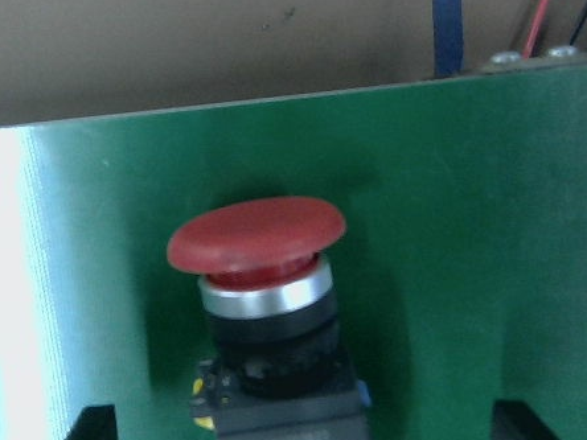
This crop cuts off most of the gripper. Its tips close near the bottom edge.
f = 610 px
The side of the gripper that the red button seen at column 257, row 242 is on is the left.
